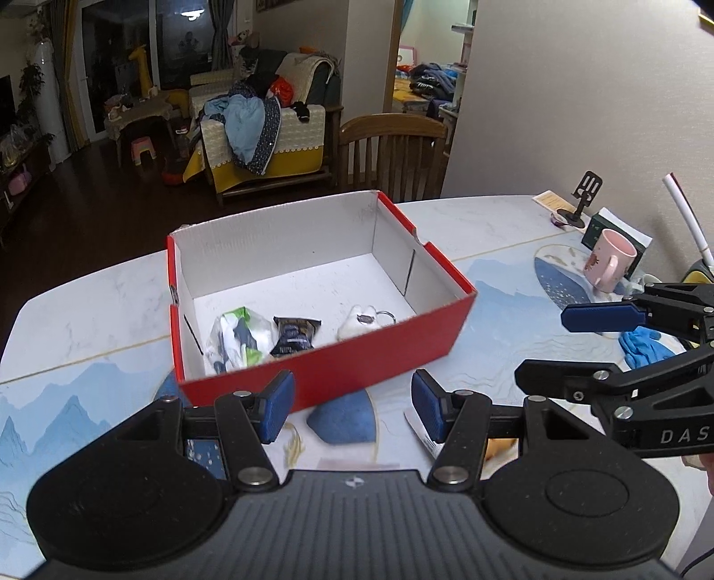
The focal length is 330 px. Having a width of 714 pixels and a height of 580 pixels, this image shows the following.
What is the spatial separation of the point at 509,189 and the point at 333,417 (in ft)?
3.153

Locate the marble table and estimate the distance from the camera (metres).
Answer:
[491,233], 0.592 metres

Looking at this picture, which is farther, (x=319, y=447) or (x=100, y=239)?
(x=100, y=239)

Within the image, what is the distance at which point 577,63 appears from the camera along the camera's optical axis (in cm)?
56.4

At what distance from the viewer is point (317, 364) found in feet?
0.879

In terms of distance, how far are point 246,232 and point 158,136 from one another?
322.0 centimetres

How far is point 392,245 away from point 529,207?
1.527 feet

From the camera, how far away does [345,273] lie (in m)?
0.475

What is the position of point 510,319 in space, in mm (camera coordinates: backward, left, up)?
(-437, -222, -33)

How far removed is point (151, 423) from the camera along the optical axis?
0.077 m

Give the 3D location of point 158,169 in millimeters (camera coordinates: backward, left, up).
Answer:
(-2346, 1658, 1080)

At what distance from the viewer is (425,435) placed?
0.303m

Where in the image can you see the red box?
[357, 357]

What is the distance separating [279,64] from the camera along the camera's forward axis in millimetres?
2041

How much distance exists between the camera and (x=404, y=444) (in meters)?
0.308

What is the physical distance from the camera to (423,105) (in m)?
2.985

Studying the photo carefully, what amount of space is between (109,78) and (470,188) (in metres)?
4.549

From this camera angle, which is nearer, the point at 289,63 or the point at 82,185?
the point at 289,63

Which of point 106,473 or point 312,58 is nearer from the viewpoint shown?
point 106,473
